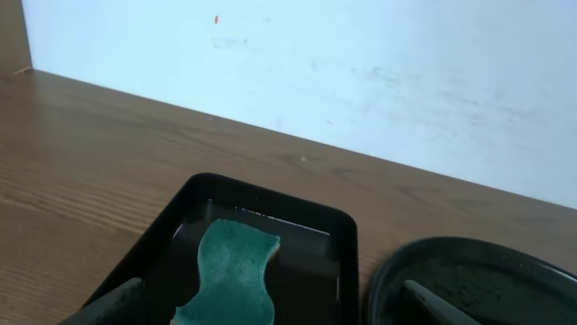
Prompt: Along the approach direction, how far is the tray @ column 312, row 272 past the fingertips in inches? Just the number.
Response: 7.2

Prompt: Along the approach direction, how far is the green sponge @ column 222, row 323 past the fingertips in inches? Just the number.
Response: 3.7

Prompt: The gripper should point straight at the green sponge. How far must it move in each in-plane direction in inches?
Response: left by 1.4, then down by 4.8

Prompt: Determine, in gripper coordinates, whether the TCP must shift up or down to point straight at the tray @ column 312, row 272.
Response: down

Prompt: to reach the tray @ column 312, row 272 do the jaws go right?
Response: Yes

